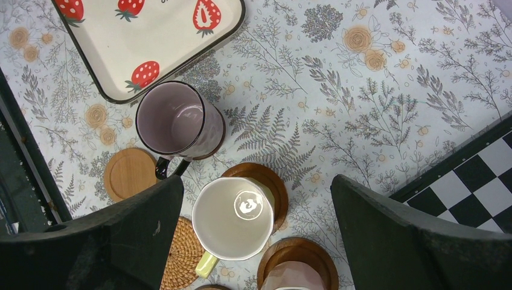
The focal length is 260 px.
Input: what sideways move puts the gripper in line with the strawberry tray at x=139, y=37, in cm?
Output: Left by 19.4 centimeters.
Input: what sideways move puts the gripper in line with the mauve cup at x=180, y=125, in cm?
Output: Left by 11.8 centimeters.
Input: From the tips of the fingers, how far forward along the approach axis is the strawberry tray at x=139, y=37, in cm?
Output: 32.9 centimeters.
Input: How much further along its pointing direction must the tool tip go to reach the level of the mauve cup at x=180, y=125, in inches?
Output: 7.8 inches.
